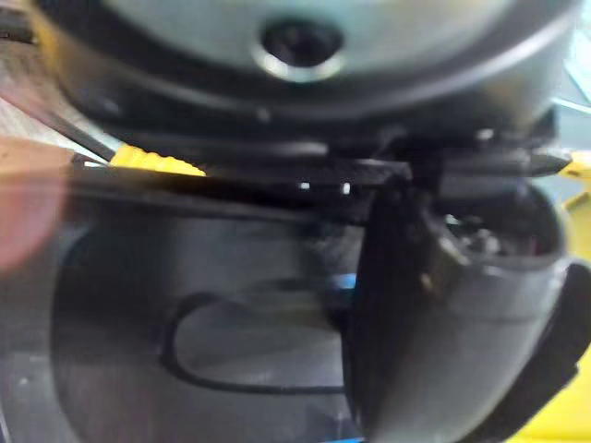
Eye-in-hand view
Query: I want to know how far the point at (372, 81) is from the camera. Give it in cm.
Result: 4.4 cm
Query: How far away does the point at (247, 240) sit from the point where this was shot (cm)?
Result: 8.2 cm
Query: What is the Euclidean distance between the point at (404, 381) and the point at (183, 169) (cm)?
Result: 14.2 cm
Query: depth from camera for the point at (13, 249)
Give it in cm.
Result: 7.6 cm
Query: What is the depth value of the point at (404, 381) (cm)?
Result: 6.5 cm
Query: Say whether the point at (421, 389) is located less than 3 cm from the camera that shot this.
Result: no
